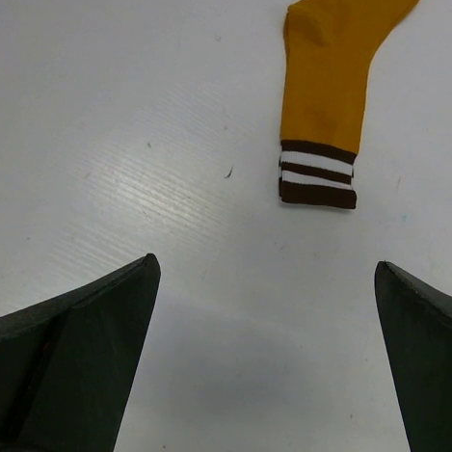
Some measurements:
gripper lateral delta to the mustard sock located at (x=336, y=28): Right 56 millimeters
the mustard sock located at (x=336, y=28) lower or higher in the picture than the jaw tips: Higher
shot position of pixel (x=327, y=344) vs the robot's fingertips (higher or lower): Lower
